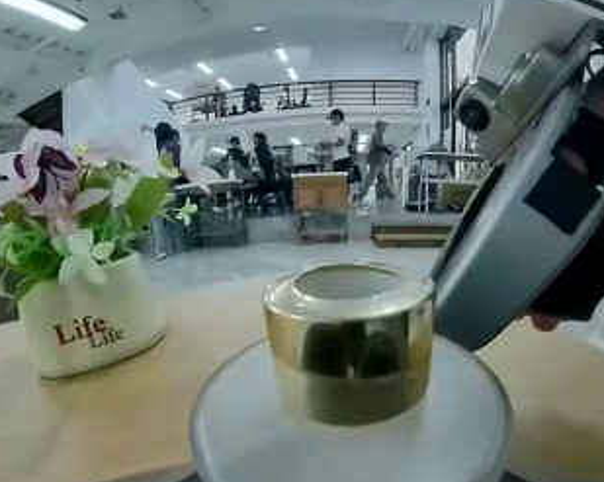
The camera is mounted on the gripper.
pixel [171, 451] further than 6.1 centimetres from cam
Reply YES or NO.
Answer:
YES
Camera-to-pixel [515, 332] range? Give it in cm. A rough figure will do.
Answer:
21 centimetres
Camera distance of pixel [321, 248]? Give it in cm. A rough figure will do.
Answer:
297 centimetres
I want to know how far pixel [239, 213] is from pixel [282, 233]. Give it in cm. A rough figure will do.
Answer:
56 centimetres
Nearer to camera: pixel [372, 252], or pixel [151, 424]?
Answer:
pixel [151, 424]
does pixel [282, 233] sit further than 800 centimetres away from the lens
Reply YES or NO.
Answer:
NO
